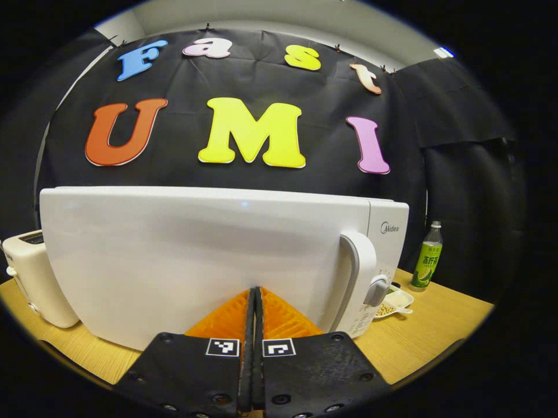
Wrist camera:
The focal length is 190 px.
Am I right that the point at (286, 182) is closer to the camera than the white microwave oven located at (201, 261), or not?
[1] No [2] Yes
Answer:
1
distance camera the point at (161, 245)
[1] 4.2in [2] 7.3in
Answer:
1
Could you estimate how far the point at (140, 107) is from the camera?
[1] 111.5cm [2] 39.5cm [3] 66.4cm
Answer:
2
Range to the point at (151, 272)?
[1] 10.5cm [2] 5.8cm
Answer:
1
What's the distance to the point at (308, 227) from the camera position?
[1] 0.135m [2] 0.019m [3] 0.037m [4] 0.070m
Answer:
1
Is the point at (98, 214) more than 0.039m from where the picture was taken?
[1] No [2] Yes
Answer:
2
